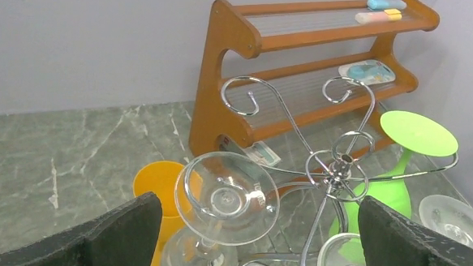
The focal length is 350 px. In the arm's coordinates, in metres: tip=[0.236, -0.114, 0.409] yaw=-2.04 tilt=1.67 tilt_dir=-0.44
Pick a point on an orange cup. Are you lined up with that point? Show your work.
Orange cup: pixel (158, 175)
Where the gripper would land, going straight down: below the image
Error right in the image ≈ -0.076 m
Error up in the image ≈ 0.209 m
Image right, in the arm's axes = (cos(yaw), sin(yaw)) = (cos(-2.04), sin(-2.04)) = (-0.452, -0.892)
Image up, in the arm's axes = (-sin(yaw), cos(yaw)) = (0.892, -0.452)
Move = error right × image right + error up × image up = -0.076 × (-0.452, -0.892) + 0.209 × (0.892, -0.452) = (0.221, -0.027) m
Goal = tip + move = (0.236, -0.114) + (0.221, -0.027) = (0.457, -0.141) m
Length of the move = √(0.221² + (-0.027)²) = 0.223 m
Lined up (within 0.02 m)? 0.223 ≥ 0.02, so no
